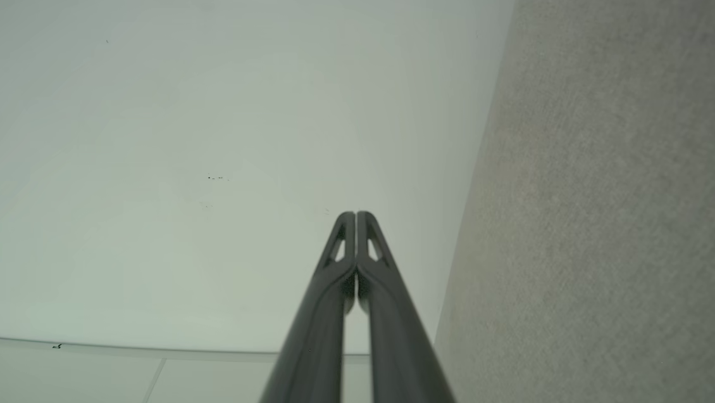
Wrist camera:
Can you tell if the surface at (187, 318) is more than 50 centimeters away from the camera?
Yes.

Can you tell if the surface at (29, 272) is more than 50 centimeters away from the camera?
Yes.

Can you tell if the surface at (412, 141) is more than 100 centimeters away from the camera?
No.

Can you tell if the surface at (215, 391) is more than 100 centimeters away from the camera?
No.

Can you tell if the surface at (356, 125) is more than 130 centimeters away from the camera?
No.

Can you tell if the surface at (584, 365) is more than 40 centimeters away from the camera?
No.

